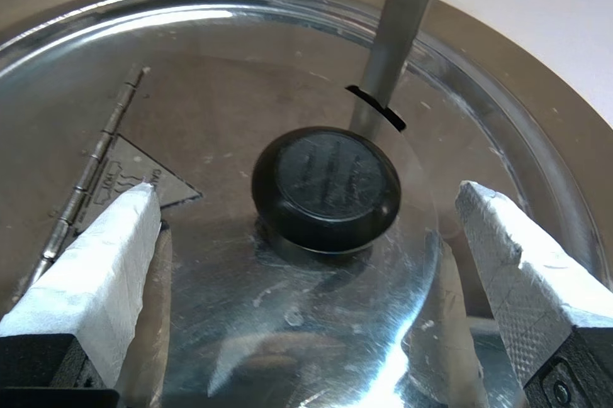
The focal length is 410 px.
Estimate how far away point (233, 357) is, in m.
0.11
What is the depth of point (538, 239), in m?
0.10
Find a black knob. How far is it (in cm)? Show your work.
Location: (325, 183)
Endpoints: (253, 173), (398, 206)
Apparent size = √((398 − 253)² + (206 − 173)²) = 149 px
Real size ≈ 4.3 cm
Depth = focal length × real size / apparent size = 410 × 4.3 / 149 = 11.8 cm
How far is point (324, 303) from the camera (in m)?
0.12
